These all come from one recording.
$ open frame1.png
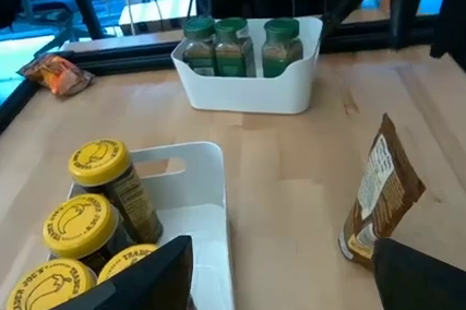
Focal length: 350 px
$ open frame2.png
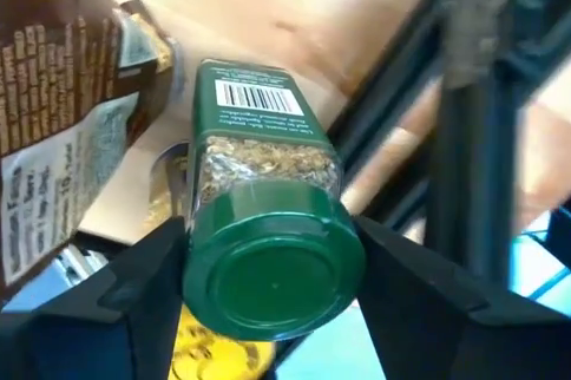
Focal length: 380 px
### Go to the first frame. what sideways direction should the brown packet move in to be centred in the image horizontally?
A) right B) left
B

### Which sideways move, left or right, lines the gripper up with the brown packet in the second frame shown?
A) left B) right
A

